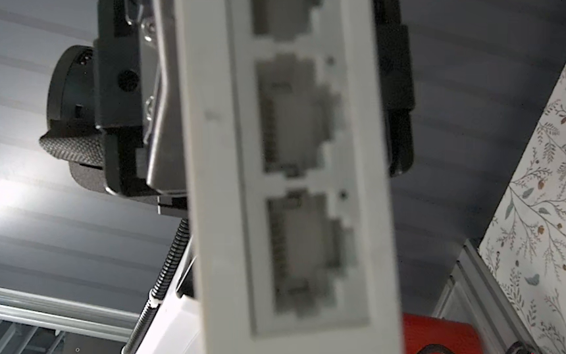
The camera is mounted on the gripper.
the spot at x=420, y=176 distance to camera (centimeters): 68.0
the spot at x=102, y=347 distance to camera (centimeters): 86.2
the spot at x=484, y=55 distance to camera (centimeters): 60.1
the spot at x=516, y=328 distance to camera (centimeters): 56.1
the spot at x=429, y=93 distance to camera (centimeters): 62.5
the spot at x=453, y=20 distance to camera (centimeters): 58.3
